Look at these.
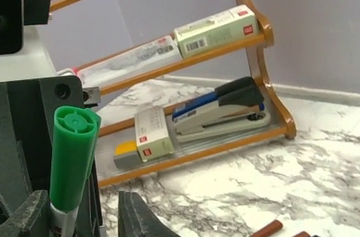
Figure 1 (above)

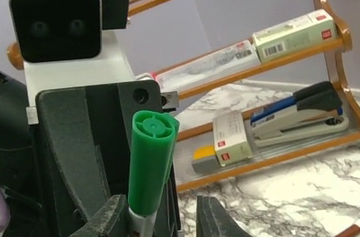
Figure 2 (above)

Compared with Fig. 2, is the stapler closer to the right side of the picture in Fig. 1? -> No.
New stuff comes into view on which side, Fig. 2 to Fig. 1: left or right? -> Right.
